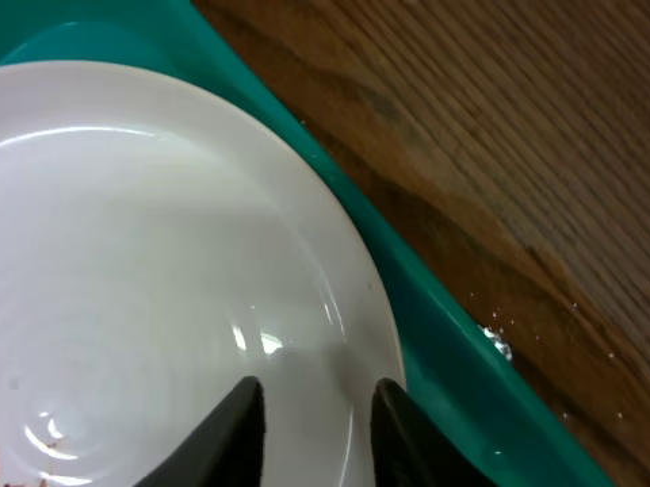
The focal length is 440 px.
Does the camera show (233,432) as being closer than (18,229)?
Yes

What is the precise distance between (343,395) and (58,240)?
95mm

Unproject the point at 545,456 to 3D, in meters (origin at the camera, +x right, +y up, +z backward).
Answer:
(0.058, -0.057, -0.117)

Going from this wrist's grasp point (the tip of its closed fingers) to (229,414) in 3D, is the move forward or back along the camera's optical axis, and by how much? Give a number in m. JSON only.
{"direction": "back", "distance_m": 0.021}

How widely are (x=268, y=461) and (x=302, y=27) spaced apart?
135 millimetres

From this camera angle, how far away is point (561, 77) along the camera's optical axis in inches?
5.57

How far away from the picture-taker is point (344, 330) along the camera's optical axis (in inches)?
4.66

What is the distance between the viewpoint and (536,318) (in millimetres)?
132

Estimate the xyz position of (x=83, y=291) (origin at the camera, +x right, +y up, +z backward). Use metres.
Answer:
(-0.072, -0.014, -0.129)

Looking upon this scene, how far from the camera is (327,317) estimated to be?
0.120 meters

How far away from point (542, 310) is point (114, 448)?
0.131 metres

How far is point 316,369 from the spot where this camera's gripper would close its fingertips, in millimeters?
25

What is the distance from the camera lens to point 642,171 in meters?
0.137

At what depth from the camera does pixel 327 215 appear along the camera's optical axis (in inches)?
4.59

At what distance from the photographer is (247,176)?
12.5cm

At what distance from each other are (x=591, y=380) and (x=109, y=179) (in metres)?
0.155

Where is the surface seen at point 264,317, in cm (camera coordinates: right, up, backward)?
(-1.7, -2.1, -12.4)

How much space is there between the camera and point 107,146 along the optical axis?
0.424 ft

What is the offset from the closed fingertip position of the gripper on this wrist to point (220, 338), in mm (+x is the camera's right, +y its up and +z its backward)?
(-28, 7, -30)

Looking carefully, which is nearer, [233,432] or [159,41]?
[233,432]

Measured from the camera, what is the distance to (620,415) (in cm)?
12.8

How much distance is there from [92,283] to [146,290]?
1.7 cm

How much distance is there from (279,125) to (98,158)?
56mm

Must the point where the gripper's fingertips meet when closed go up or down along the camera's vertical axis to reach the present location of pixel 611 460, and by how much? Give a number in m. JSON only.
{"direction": "down", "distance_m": 0.028}
